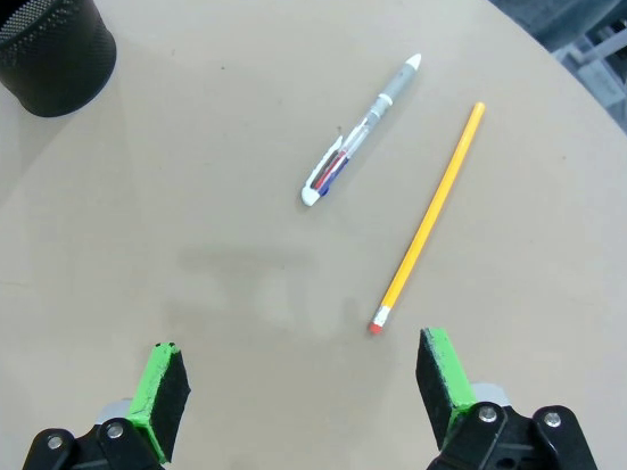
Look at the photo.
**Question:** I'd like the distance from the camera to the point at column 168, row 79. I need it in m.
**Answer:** 0.249 m

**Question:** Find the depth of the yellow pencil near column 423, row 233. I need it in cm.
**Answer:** 26.3 cm

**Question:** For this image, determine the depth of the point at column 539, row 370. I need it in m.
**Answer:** 0.275 m

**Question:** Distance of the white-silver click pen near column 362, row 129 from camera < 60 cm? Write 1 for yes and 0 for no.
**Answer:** 1

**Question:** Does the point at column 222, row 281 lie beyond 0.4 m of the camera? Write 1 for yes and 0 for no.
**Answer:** 0

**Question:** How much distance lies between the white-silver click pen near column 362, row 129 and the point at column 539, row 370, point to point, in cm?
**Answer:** 22.4 cm

